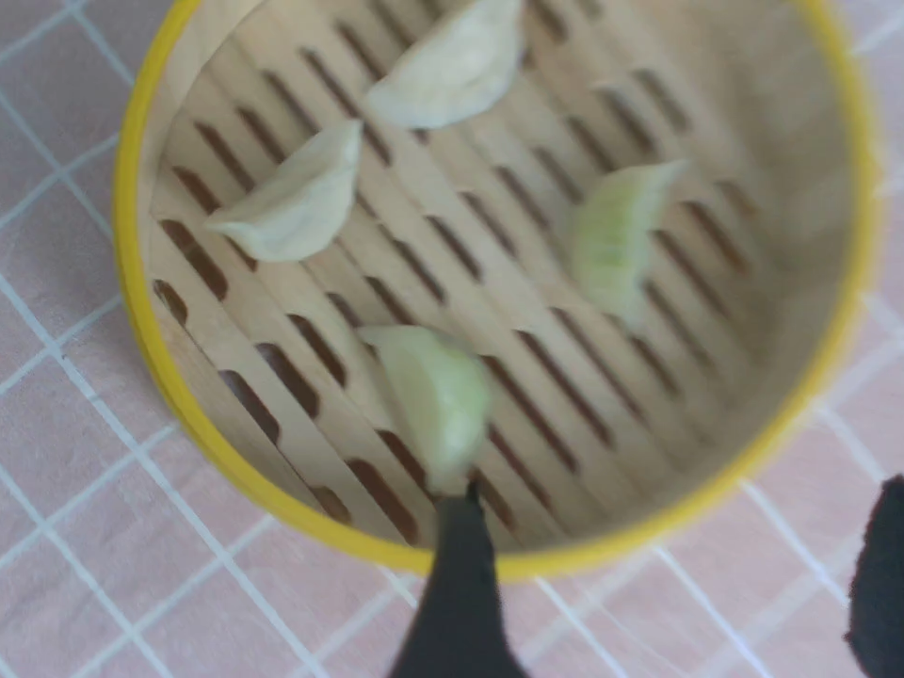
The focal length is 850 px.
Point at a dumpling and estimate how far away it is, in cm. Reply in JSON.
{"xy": [285, 222], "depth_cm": 25.7}
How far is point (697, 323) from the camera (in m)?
0.275
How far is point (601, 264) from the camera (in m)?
0.272
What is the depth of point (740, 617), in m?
0.300
